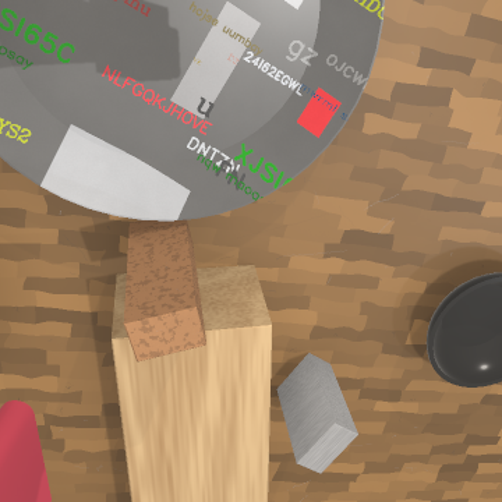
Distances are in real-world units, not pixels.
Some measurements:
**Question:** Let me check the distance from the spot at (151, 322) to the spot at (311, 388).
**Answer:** 17.4 centimeters.

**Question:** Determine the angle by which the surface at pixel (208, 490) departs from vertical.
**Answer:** 90 deg.

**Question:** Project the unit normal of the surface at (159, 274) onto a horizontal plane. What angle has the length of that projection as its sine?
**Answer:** 90 deg.

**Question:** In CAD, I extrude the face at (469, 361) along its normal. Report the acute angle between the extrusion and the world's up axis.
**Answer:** 46 deg.

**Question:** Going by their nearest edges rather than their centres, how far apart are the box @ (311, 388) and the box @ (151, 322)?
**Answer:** 12.5 centimeters.

